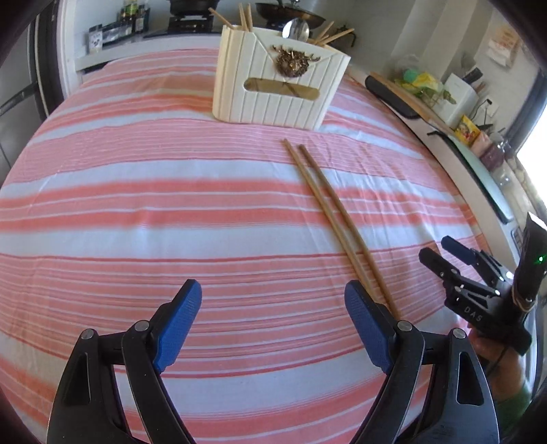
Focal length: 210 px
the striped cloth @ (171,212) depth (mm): 159
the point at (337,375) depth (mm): 116
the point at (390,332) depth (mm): 66
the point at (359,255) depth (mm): 180
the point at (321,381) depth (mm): 113
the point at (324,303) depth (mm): 147
